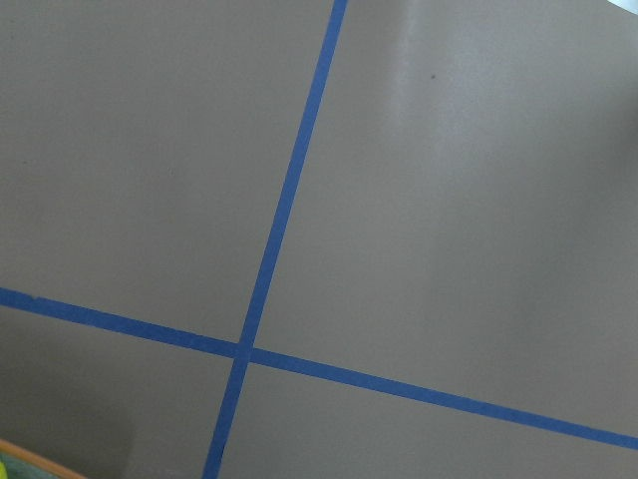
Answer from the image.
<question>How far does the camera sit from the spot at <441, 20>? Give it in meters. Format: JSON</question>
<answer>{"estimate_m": 0.387}</answer>
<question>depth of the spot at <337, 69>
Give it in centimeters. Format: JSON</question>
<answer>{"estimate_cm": 35.6}</answer>
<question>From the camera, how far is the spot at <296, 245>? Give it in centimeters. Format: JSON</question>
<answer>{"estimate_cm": 33.4}</answer>
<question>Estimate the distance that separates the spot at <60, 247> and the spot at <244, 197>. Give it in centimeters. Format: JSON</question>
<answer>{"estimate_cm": 12.1}</answer>
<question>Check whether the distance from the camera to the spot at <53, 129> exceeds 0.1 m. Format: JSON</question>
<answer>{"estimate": true}</answer>
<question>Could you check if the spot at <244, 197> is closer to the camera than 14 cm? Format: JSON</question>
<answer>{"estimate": false}</answer>
